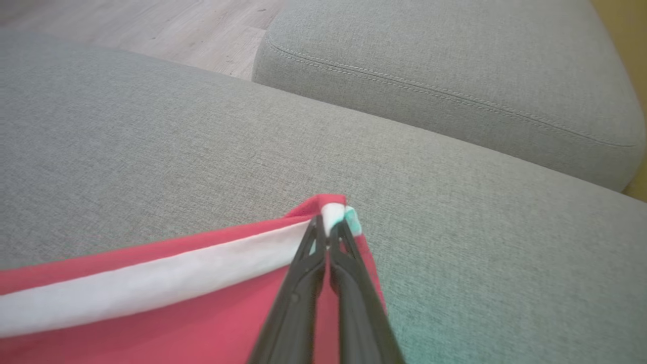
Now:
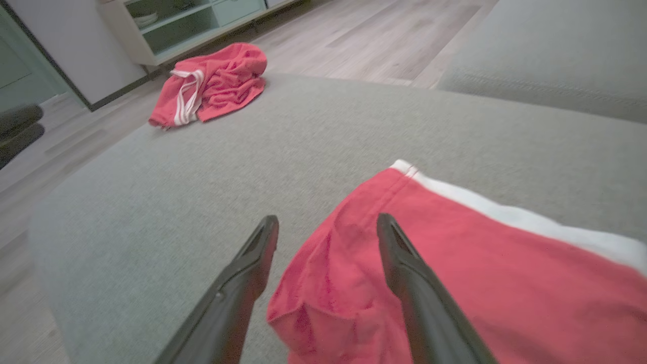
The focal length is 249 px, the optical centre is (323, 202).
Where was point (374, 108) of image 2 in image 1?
[89, 125]
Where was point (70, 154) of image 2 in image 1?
out of view
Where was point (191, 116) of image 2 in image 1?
out of view
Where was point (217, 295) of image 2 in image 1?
on the gripper
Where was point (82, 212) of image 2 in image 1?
out of view
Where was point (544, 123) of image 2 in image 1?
[310, 157]
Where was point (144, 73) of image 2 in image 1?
out of view
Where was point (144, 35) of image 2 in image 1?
out of view
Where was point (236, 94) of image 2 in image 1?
out of view
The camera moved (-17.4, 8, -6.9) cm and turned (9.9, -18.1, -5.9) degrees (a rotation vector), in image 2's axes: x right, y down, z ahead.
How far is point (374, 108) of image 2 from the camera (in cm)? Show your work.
In image 1: (89, 125)
Lens distortion: too large to triangulate
Depth by eye: about 31.2 cm
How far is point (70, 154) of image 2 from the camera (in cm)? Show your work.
In image 1: out of view, so can't triangulate
Depth by eye: about 130.6 cm
